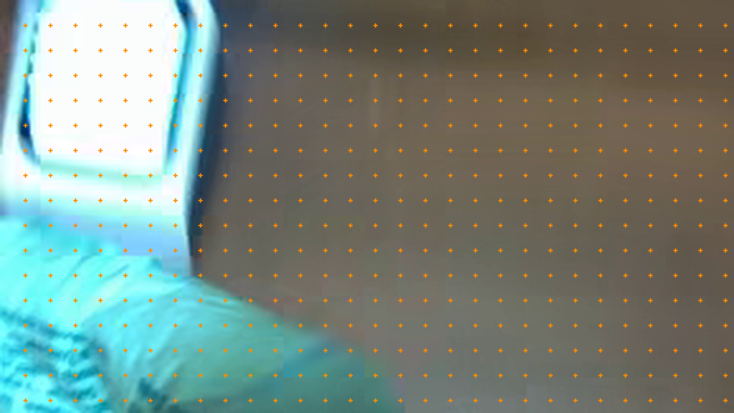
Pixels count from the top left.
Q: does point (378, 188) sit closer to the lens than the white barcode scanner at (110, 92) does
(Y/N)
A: N.
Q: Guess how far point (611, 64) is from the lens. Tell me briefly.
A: Point (611, 64) sits about 45.5 cm away.
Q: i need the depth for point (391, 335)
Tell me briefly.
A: Maybe 39.0 cm.
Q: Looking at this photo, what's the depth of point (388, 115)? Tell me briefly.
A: Looks like 44.1 cm.
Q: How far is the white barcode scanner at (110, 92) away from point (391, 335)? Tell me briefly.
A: Around 17.0 cm, point to point.
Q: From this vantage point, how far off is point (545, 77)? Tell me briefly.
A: 45.3 cm, roughly.
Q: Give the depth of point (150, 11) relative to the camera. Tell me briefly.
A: Its depth is about 36.1 cm.
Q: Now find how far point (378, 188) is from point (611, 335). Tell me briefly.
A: Just about 13.1 cm.
